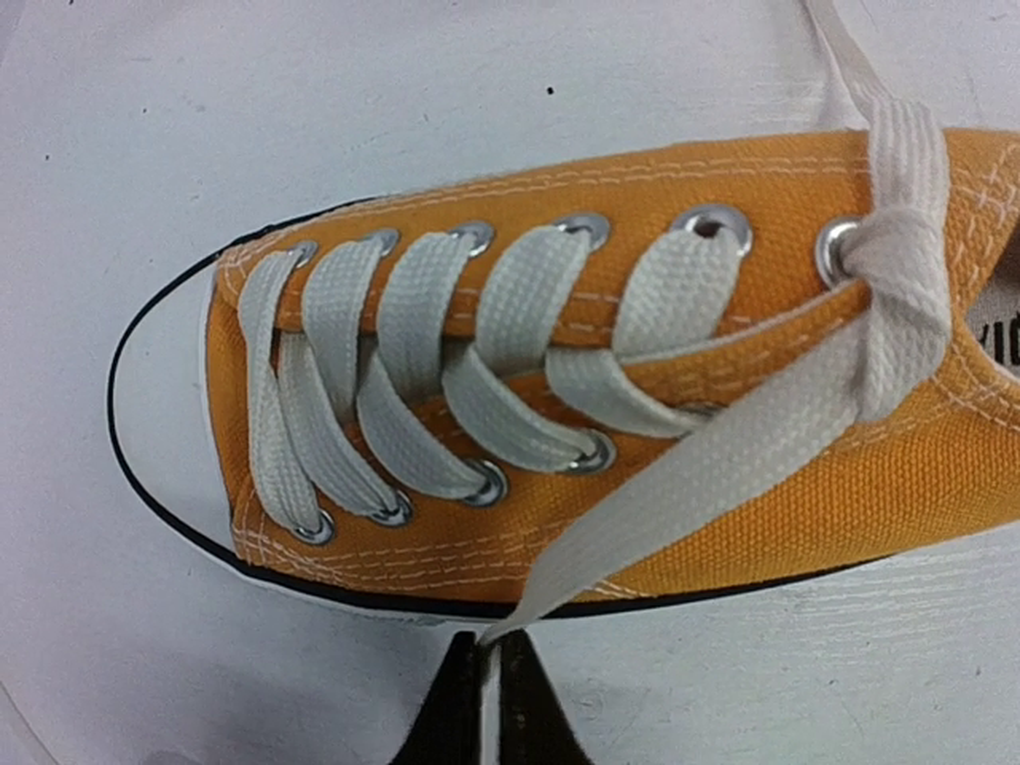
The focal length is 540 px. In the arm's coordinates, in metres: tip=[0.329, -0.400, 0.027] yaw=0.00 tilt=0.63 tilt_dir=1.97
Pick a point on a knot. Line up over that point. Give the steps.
Knot: pixel (894, 251)
Going straight down, the gripper lands at: (527, 610)
Error right in the picture: about 0.052 m
Error up in the picture: about 0.054 m
Picture right, in the arm's axes = (cos(yaw), sin(yaw)) = (cos(0.00), sin(0.00)) = (1.000, 0.000)
Picture up, in the arm's axes = (-sin(yaw), cos(yaw)) = (0.000, 1.000)
Move = error right * picture right + error up * picture up = 0.052 * (1.000, 0.000) + 0.054 * (0.000, 1.000) = (0.052, 0.054) m
Goal = tip + move = (0.329, -0.400) + (0.052, 0.054) = (0.381, -0.346) m
Distance to move = sqrt(0.052^2 + 0.054^2) = 0.075 m
Lined up before moving (within 0.02 m)? 0.075 >= 0.02, so no
